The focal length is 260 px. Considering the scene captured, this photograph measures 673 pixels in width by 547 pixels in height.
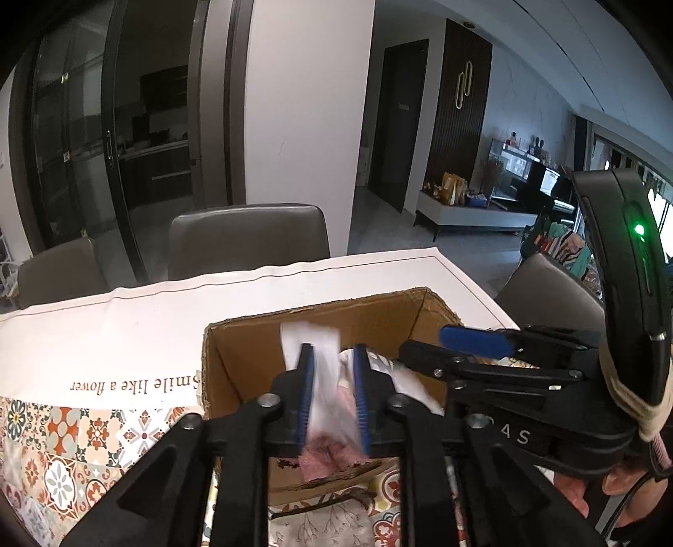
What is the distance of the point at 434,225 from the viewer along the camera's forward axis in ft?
7.44

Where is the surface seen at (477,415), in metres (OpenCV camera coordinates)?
(0.049, 0.043, 0.070)

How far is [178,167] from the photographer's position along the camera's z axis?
240.6 centimetres

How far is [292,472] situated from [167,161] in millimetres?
3273

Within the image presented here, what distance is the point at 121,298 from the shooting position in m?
0.41

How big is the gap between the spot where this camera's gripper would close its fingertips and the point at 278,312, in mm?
105

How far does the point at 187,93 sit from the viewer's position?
922 millimetres

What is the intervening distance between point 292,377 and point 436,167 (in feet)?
8.76

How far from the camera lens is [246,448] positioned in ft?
0.20

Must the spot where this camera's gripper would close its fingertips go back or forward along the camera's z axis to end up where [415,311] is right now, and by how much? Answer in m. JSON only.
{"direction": "forward", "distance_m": 0.152}

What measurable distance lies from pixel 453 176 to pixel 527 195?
172.1 centimetres

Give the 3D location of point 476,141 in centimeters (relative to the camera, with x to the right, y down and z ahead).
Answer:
(152.0, -154.2, 212.5)

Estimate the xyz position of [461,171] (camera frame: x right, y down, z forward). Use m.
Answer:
(1.360, -1.226, 2.316)

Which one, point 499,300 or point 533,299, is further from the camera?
point 499,300

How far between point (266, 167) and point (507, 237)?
305.1 centimetres

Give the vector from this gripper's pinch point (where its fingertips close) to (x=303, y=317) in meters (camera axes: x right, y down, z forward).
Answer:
(-0.027, -0.006, 0.102)

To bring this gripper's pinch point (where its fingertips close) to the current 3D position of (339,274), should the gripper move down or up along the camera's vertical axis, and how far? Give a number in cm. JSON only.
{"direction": "up", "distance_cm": 5.9}

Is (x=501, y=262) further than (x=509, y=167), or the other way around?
(x=509, y=167)

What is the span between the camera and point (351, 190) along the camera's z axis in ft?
4.43

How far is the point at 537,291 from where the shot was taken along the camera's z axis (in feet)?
1.50

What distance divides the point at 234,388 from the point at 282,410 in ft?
0.70

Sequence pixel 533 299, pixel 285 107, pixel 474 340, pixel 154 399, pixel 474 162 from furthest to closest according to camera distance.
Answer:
pixel 474 162, pixel 285 107, pixel 533 299, pixel 154 399, pixel 474 340

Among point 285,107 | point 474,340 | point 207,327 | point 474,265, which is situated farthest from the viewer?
point 474,265

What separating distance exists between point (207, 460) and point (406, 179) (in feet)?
9.68

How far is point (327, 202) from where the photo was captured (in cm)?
135.3

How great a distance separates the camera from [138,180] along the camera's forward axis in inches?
89.49

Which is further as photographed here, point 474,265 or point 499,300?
point 474,265
